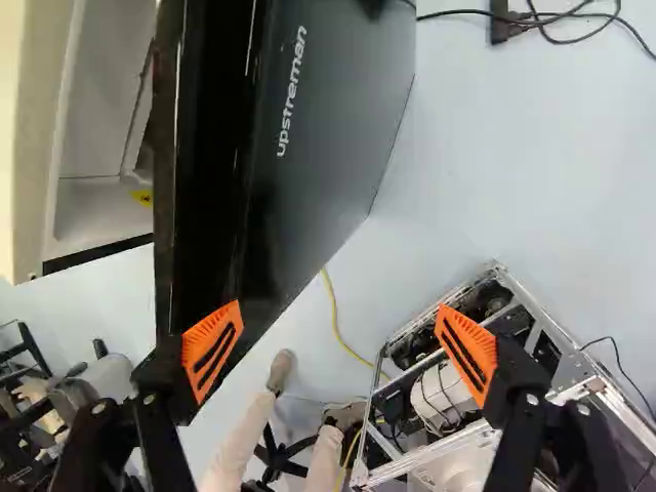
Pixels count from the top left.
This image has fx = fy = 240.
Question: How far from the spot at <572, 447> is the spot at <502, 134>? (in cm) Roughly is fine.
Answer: ~86 centimeters

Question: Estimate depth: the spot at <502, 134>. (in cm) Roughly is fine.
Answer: 72 centimeters, roughly.

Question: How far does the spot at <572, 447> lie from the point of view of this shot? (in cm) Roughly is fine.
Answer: Maybe 9 centimeters.

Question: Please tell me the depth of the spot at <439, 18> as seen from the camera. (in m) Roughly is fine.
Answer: That's 0.68 meters.

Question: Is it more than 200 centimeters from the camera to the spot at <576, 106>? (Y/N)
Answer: N

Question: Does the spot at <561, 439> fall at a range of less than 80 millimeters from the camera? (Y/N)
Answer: N

